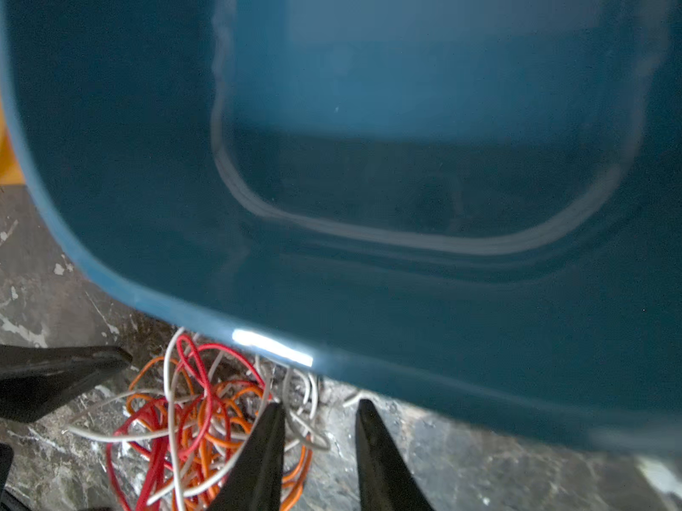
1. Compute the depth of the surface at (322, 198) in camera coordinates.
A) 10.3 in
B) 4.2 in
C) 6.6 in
B)
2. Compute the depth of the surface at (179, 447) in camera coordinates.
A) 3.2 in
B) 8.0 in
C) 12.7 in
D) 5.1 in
D)
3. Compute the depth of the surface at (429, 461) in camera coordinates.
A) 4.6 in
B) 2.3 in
A)
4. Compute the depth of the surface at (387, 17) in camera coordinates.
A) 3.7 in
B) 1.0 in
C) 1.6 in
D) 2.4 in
A)
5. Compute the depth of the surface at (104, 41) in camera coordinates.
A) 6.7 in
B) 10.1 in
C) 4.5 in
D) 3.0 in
D)
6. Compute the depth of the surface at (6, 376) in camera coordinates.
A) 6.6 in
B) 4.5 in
B)
